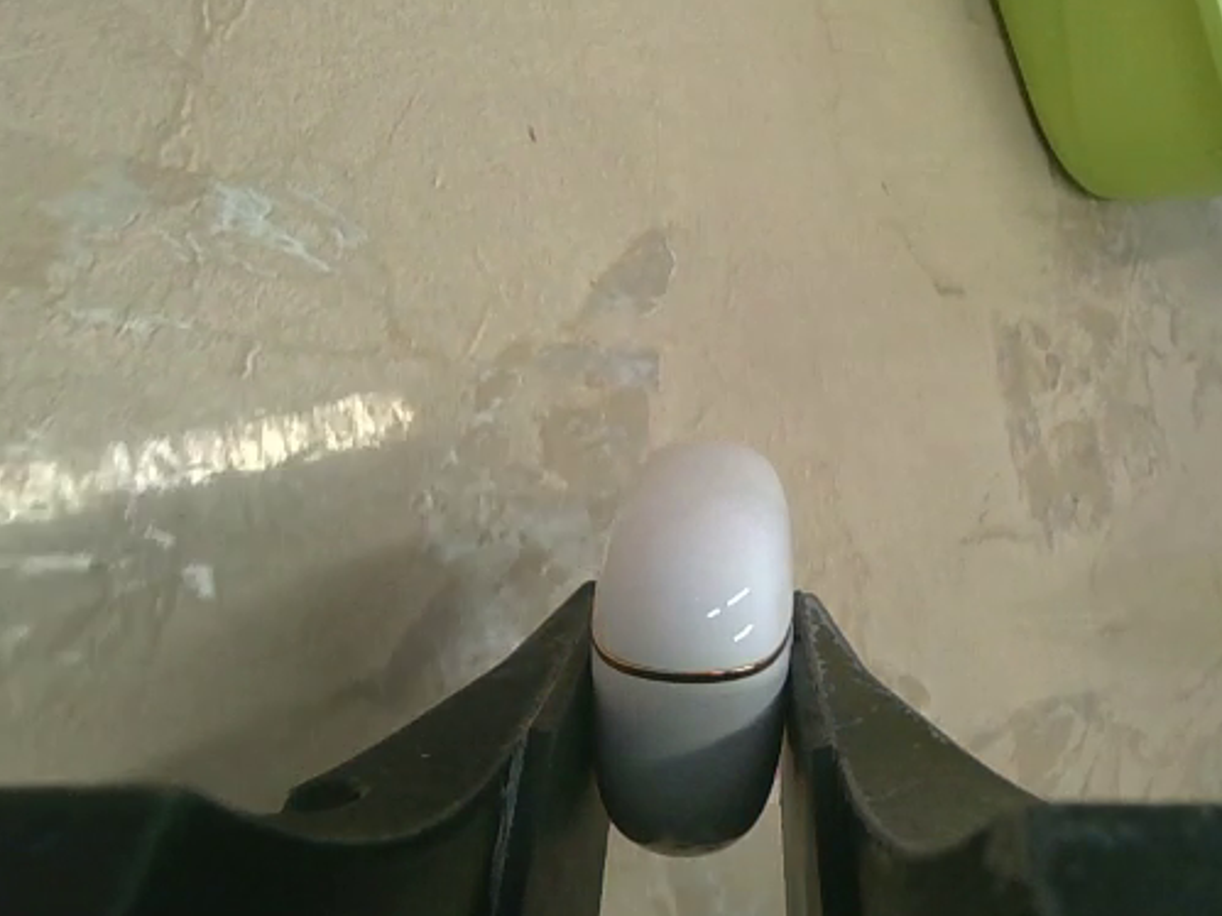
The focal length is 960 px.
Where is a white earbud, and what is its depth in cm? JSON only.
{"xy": [694, 601], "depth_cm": 10.1}
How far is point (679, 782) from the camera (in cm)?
10.3
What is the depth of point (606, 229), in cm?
20.4
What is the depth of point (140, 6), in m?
0.14
